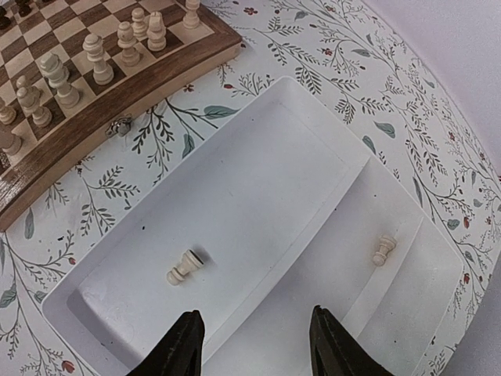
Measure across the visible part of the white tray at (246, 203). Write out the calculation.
Physical size ≈ 11.4 cm
Opposite edges: (157, 186), (266, 294)
Size in the image = √((266 - 157)² + (294 - 186)²) = 153 px
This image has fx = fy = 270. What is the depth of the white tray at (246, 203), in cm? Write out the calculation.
Depth = focal length × physical size / size in the image = 270 × 11.4 / 153 = 20.1 cm
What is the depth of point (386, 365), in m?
0.194
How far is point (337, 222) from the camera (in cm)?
22.4
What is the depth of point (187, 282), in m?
0.184
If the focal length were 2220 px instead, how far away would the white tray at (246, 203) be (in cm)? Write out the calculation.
Depth = focal length × physical size / size in the image = 2220 × 11.4 / 153 = 165.4 cm
